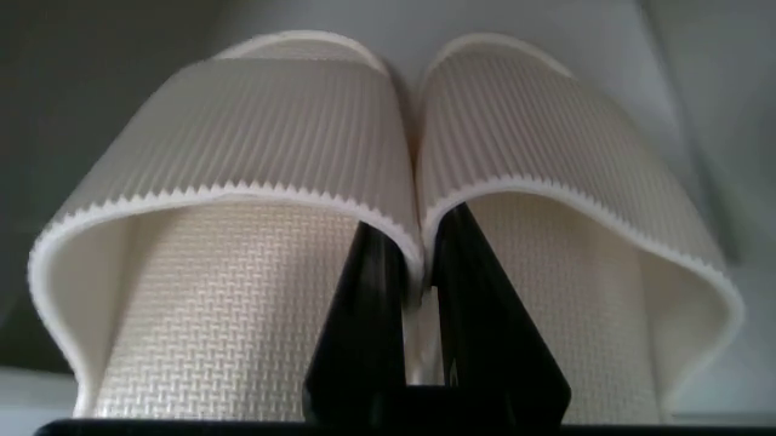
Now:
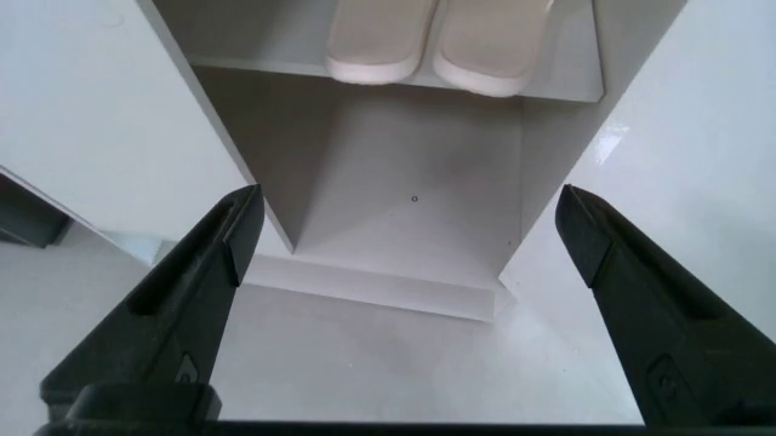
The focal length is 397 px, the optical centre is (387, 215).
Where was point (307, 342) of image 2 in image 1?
out of view
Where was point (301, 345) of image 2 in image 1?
out of view
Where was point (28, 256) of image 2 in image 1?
out of view
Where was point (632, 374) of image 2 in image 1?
on the gripper
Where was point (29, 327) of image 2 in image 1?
out of view
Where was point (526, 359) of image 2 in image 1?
out of view
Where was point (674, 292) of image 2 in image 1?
on the gripper
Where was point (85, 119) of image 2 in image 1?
out of view
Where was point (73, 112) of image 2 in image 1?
out of view
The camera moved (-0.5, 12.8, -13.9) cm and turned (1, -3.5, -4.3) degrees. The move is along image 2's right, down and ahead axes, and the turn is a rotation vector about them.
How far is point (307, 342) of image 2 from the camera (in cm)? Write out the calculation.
In image 1: out of view, so can't triangulate
Depth ~ 61.7 cm
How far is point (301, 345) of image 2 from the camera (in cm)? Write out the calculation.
In image 1: out of view, so can't triangulate
Depth ~ 61.5 cm
